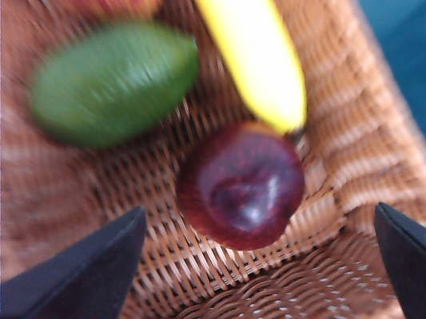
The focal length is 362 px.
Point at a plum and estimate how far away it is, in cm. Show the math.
Position in the image: (241, 186)
Edge pixels: (210, 237), (272, 131)
Apparent size = sqrt((272 - 210)^2 + (237 - 131)^2) = 123 px
Real size: about 5.9 cm
Depth = focal length * real size / apparent size = 362 * 5.9 / 123 = 17.4 cm
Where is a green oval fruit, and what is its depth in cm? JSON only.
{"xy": [113, 83], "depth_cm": 16.7}
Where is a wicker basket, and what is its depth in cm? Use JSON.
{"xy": [352, 136], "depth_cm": 20.1}
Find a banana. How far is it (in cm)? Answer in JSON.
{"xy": [243, 25], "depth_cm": 19.4}
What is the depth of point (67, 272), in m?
0.082
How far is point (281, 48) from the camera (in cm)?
19.5
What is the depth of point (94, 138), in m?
0.176
